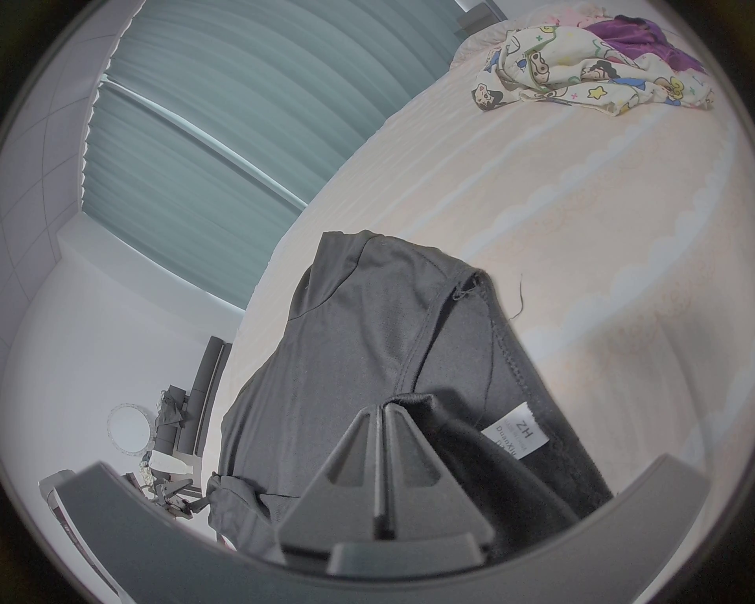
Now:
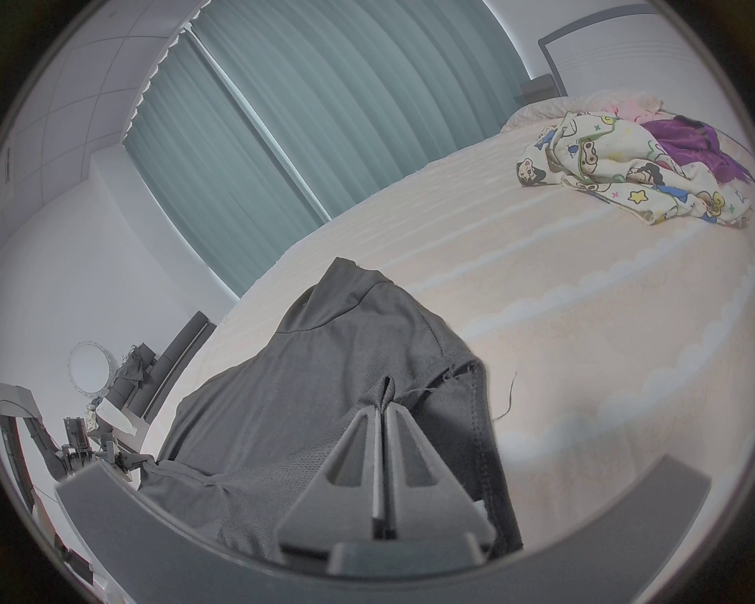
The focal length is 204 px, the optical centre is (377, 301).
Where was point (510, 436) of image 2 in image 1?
[532, 332]
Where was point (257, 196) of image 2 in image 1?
[229, 207]
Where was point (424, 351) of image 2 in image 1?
[429, 281]
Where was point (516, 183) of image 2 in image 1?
[477, 110]
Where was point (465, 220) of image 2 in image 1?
[436, 158]
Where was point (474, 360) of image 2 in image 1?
[476, 271]
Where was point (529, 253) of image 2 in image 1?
[505, 167]
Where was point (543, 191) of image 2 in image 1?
[505, 110]
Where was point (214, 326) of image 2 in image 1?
[230, 344]
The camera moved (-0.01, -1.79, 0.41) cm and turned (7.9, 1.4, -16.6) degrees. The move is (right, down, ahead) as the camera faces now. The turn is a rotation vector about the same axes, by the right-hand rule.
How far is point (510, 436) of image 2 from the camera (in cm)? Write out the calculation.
Match in image 1: (532, 332)
Lens distortion: too large to triangulate
Estimated depth ≈ 7.5 cm
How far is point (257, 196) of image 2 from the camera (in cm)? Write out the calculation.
Match in image 1: (229, 207)
Lens distortion: too large to triangulate
Estimated depth ≈ 141.1 cm
